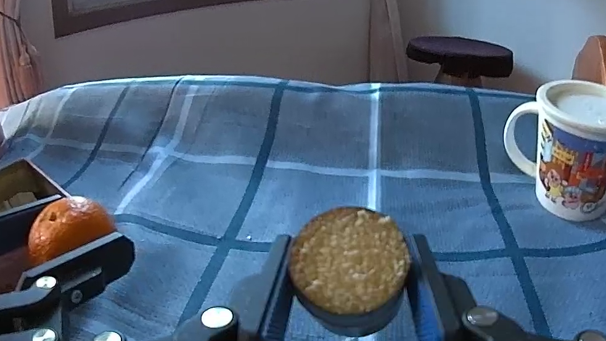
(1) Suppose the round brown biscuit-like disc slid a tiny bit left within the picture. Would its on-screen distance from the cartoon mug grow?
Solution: Yes.
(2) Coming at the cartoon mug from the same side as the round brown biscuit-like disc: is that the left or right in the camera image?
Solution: Left.
